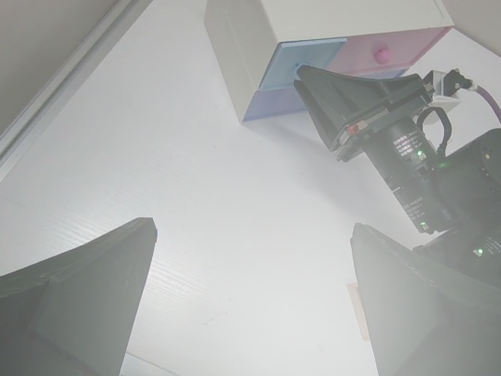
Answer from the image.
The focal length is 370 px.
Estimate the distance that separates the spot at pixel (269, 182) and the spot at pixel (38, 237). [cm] 25.8 cm.
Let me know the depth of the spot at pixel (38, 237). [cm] 37.8 cm.
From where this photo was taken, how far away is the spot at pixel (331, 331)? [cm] 41.7 cm.
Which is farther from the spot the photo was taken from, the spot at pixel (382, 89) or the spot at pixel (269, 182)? The spot at pixel (269, 182).
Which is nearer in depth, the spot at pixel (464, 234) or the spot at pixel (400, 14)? The spot at pixel (464, 234).
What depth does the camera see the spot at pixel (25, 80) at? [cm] 43.0 cm.
